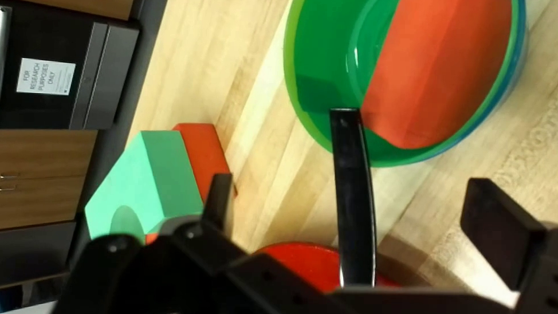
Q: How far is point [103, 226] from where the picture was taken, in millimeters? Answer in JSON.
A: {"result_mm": 394}
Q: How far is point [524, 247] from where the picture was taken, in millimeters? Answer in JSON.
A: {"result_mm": 126}
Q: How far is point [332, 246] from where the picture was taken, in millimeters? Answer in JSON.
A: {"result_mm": 293}
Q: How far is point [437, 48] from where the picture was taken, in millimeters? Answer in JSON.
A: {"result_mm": 170}
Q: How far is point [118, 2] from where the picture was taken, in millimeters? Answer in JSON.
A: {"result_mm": 2439}
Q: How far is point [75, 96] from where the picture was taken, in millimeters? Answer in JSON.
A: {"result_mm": 2636}
